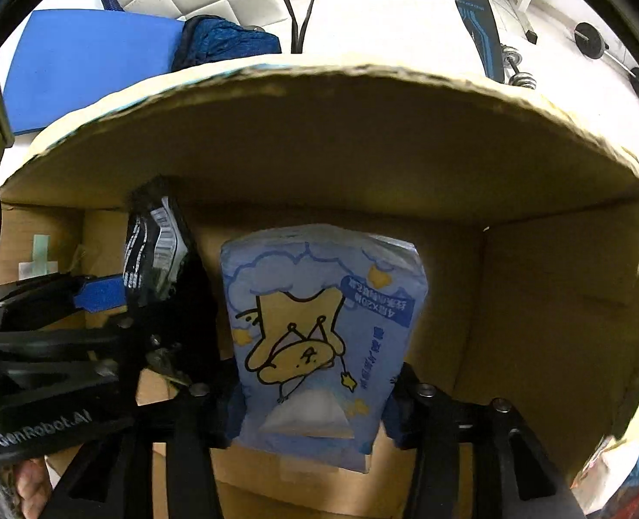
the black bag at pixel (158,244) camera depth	11 centimeters.
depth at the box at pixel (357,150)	6 centimeters.
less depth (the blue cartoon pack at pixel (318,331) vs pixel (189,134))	Pixel (189,134).
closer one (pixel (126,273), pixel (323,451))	Pixel (323,451).
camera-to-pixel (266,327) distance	9 centimeters.
